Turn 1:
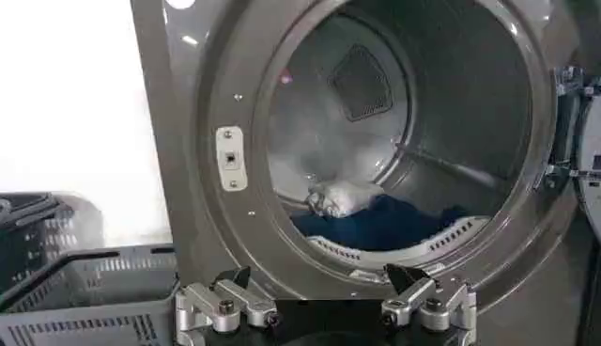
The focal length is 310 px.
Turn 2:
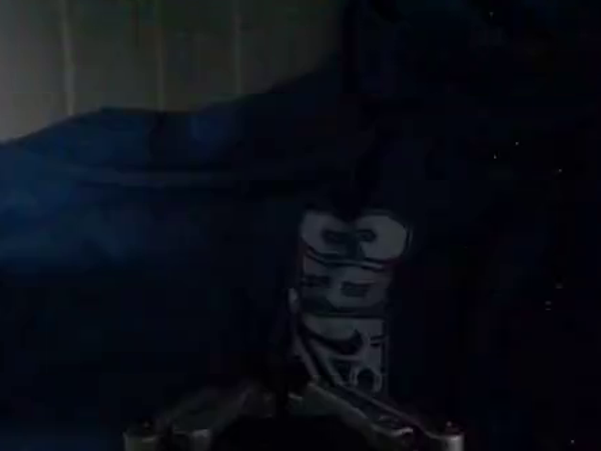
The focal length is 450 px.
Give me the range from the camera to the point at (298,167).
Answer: 216 mm
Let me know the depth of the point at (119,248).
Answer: 192 mm
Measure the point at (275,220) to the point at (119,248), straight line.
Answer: 73 mm
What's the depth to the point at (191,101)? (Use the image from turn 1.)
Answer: 202 mm
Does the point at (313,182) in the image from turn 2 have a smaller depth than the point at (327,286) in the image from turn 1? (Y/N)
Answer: Y
